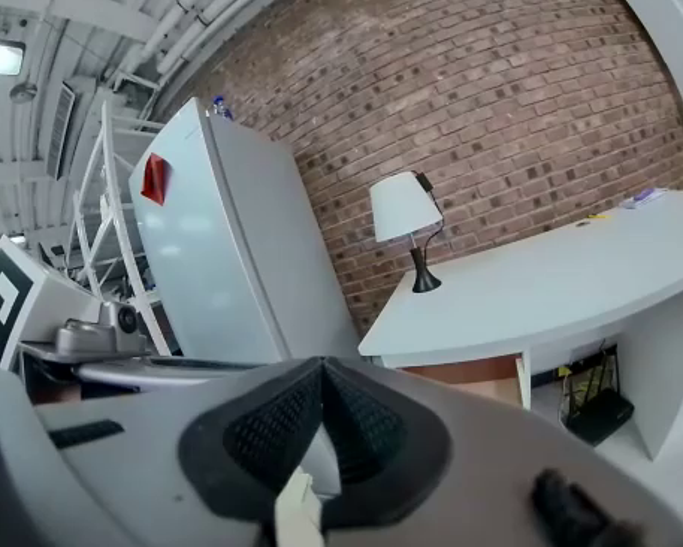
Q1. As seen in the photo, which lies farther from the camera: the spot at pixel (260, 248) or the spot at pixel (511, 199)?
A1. the spot at pixel (511, 199)

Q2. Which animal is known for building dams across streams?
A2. The beaver is known for building dams across streams.

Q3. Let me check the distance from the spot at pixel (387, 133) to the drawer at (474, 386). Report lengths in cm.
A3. about 99.2 cm

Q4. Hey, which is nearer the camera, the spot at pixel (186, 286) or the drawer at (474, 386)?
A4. the drawer at (474, 386)

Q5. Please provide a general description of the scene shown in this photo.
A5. The photo shows an indoor space with a brick wall, a tall pale cabinet-like unit and a white desk with a lamp standing on it. A white ladder-like frame and exposed ceiling pipes are visible on the left. Dark gripper parts appear in the foreground at the bottom of the view.

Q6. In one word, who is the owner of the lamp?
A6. Unknown

